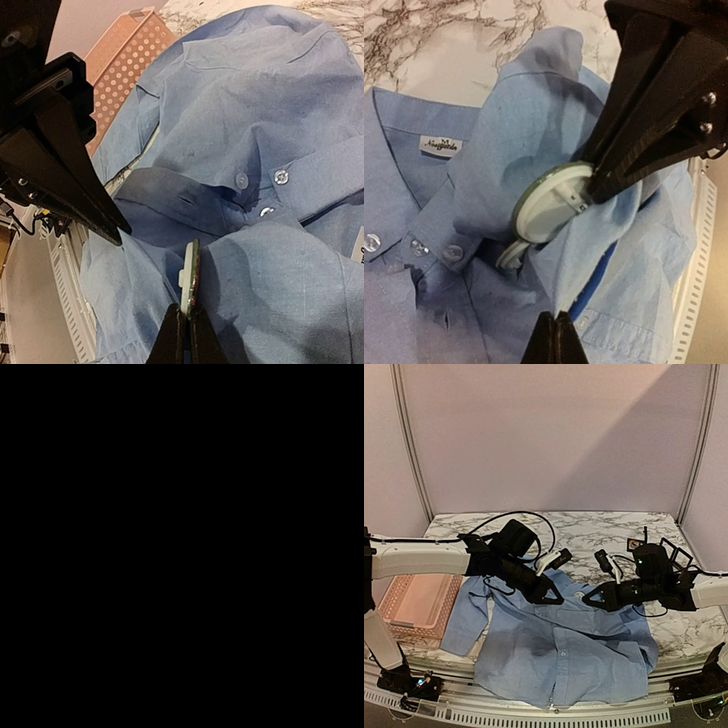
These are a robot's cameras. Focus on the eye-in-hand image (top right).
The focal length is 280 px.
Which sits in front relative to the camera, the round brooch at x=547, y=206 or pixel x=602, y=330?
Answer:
Should be the round brooch at x=547, y=206.
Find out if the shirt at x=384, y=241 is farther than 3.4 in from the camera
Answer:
yep
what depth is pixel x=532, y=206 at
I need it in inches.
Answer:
Around 4.0 in.
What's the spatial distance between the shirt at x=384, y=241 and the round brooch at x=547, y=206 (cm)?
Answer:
Roughly 11.7 cm.
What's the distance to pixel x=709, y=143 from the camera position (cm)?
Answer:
I'd say 12.0 cm.
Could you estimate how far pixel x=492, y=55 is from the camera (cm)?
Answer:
I'd estimate 24.8 cm.
